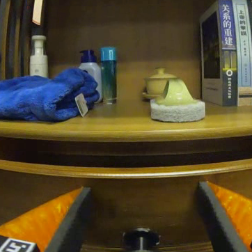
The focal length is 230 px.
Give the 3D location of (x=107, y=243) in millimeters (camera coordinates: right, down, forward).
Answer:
(-17, 113, 166)

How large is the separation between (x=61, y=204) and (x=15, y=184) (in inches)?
2.28

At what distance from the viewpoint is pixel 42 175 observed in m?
0.16

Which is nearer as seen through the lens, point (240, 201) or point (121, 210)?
point (240, 201)

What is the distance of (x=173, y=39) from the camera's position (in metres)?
0.57

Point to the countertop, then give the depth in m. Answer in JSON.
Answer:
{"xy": [248, 119], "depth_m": 0.281}

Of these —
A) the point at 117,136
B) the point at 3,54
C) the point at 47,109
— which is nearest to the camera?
the point at 117,136

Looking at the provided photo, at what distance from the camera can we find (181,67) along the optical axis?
59.2 cm

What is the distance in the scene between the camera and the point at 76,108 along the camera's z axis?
0.36 metres

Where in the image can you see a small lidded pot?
(159,82)

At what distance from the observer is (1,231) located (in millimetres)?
90

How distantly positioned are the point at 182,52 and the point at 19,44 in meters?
0.42

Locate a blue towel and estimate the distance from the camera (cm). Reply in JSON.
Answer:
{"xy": [36, 97], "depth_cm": 29.3}

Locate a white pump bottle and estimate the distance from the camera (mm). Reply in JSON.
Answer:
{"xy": [38, 56], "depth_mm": 501}

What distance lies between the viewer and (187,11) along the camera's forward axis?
546mm

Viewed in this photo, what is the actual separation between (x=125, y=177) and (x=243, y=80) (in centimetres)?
36.5

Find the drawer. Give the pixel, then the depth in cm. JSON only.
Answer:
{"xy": [5, 187], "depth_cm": 16.5}

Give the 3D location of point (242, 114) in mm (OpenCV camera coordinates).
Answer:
(184, -17, 327)

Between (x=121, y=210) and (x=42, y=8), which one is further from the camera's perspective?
(x=42, y=8)

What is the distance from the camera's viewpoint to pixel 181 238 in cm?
16.2

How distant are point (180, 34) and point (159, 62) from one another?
4.31 inches

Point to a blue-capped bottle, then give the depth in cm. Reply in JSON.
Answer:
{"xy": [89, 65], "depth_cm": 51.9}

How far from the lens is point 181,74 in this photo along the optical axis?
59.7 centimetres
